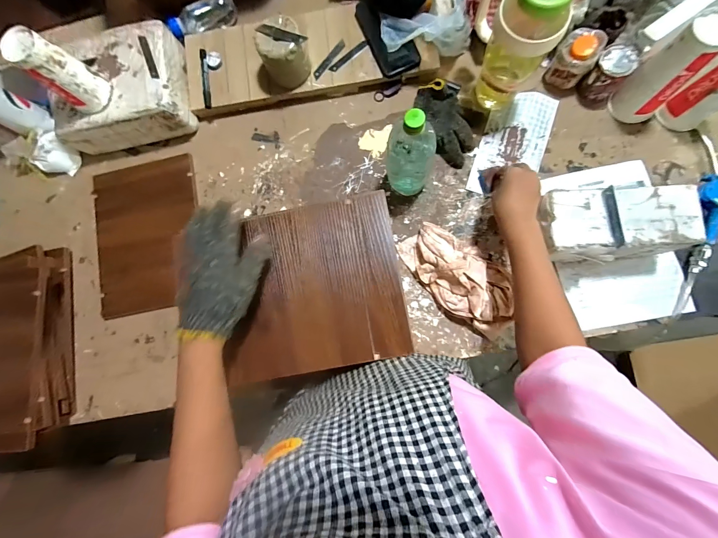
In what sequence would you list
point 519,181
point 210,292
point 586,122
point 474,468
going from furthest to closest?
point 586,122, point 519,181, point 210,292, point 474,468

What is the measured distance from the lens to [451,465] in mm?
223

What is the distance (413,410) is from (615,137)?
0.73m

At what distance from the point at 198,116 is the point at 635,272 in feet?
3.18

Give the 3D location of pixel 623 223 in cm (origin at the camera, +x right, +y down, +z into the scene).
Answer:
(42.7, -7.4, 49.9)

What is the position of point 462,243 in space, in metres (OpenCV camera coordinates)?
(0.206, -0.051, 0.614)

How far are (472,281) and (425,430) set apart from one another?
352 millimetres

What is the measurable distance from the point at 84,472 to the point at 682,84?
2.64 metres

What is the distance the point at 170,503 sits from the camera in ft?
1.12

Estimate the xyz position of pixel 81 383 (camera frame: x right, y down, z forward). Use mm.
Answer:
(-590, 244, 655)

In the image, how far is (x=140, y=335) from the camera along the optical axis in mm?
656

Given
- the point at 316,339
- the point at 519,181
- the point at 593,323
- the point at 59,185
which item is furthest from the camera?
the point at 59,185

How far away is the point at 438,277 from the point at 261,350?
1.138 ft

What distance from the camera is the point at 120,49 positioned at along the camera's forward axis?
616 mm

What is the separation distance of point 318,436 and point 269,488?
0.186 feet

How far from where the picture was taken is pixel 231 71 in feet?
2.19

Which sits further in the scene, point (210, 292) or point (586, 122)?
point (586, 122)

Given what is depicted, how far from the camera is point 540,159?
2.066ft

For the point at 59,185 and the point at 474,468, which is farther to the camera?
the point at 59,185

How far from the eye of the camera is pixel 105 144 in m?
0.68

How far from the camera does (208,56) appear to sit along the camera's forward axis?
66.2 cm

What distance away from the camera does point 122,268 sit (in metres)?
0.69
